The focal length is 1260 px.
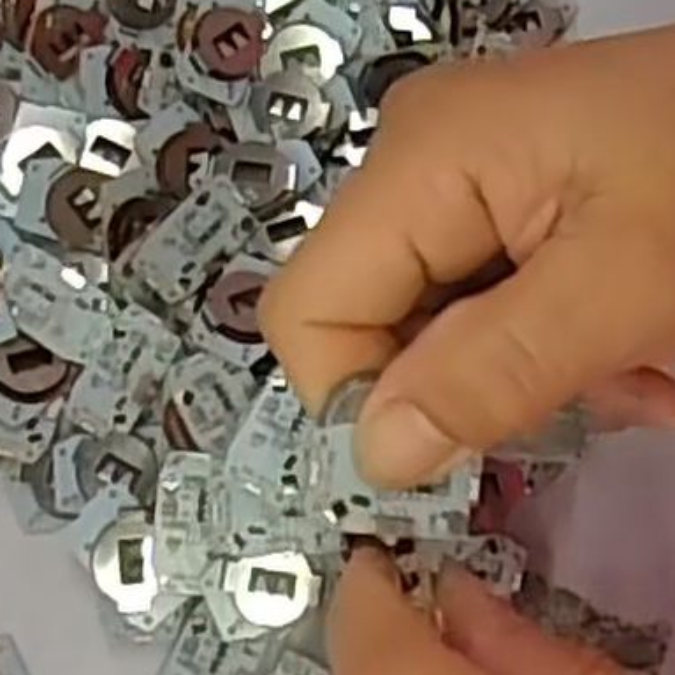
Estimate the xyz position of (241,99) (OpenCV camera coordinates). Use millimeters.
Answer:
(-24, -59, 307)

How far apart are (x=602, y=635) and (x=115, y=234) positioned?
0.467ft

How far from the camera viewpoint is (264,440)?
27.3 centimetres

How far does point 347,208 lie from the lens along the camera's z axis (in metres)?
0.217

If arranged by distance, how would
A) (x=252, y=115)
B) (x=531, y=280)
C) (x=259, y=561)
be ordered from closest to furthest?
(x=531, y=280)
(x=259, y=561)
(x=252, y=115)

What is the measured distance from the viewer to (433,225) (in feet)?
0.701

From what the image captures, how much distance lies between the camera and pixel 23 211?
0.967ft

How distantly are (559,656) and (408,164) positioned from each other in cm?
8.4

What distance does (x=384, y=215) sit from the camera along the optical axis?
214 mm

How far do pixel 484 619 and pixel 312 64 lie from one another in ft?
0.494

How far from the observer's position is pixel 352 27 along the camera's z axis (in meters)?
0.308

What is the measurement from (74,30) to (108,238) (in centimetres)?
5.4

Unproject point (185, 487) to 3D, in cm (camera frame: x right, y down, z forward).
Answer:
(-3.3, 3.2, 28.2)

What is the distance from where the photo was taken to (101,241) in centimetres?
30.0

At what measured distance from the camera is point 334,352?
0.222m

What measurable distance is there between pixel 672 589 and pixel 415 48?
0.140m

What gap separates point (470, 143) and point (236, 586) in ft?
0.378

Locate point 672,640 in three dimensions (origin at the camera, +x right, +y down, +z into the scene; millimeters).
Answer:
(74, 66, 293)

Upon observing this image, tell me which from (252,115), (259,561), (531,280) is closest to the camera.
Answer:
(531,280)

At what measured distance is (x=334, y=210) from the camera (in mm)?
218

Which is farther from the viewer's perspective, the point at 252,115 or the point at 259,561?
the point at 252,115

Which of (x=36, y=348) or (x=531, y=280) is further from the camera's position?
(x=36, y=348)
